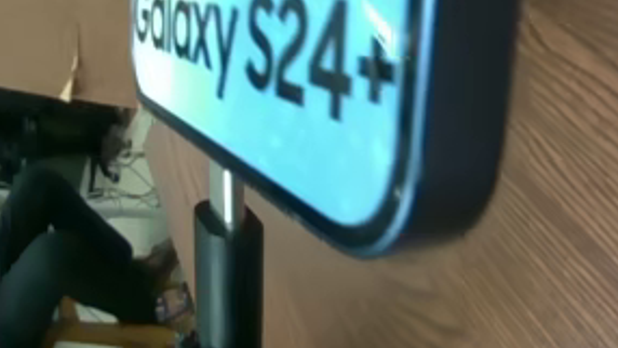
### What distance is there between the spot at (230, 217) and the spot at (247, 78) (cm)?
Approx. 2.2 cm.

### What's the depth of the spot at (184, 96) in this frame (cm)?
Approx. 8.3 cm.

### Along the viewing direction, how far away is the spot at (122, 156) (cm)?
Approx. 335.4 cm.

